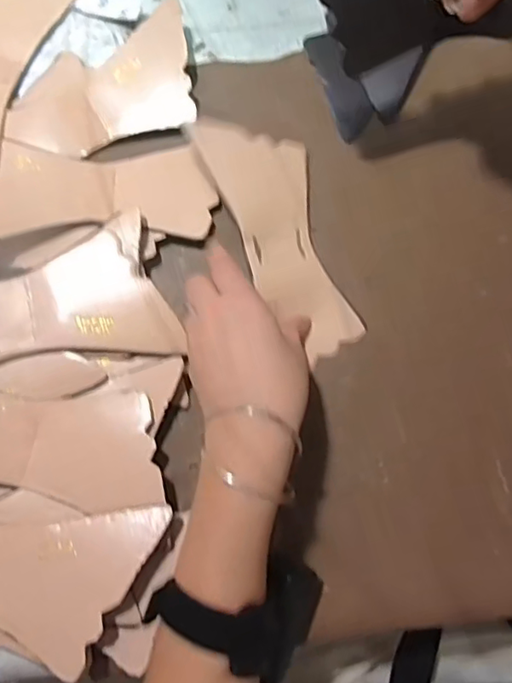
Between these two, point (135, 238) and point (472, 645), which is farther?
point (472, 645)

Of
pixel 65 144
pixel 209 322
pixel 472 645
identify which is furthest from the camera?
pixel 472 645

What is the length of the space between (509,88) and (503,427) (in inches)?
11.61

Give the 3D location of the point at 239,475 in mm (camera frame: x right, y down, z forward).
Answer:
(-9, 74, 325)

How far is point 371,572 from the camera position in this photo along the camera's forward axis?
0.41m

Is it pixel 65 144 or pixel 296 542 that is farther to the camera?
pixel 65 144

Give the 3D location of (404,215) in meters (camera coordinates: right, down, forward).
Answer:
(0.120, -0.102, 0.462)

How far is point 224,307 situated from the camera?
14.39 inches

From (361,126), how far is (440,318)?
175 mm

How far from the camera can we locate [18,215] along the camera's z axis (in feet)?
1.40

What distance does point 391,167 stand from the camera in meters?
0.47

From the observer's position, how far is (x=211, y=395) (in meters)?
0.35

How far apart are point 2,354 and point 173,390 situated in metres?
0.12

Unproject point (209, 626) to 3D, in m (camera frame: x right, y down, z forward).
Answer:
(-0.025, 0.151, 0.317)

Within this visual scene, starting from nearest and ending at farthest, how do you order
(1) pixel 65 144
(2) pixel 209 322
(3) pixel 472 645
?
(2) pixel 209 322 < (1) pixel 65 144 < (3) pixel 472 645

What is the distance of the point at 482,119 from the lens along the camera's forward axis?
19.17 inches

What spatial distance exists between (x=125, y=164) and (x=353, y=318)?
0.720 feet

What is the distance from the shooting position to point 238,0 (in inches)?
20.03

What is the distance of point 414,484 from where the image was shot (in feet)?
1.37

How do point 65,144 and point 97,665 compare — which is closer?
point 97,665

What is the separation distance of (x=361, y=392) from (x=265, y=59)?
296 millimetres

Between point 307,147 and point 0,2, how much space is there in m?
0.30

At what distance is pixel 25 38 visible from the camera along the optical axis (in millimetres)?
482
